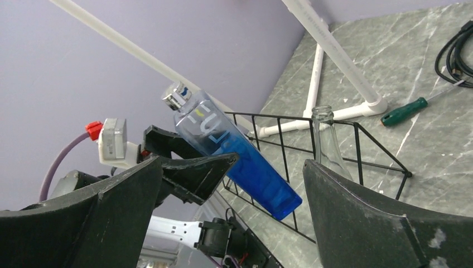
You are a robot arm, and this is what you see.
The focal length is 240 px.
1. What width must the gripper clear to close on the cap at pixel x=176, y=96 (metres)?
It's about 0.032m across.
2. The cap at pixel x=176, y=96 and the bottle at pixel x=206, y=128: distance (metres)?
Estimated: 0.055m.
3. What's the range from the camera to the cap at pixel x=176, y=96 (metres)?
It's roughly 0.303m from the lens.
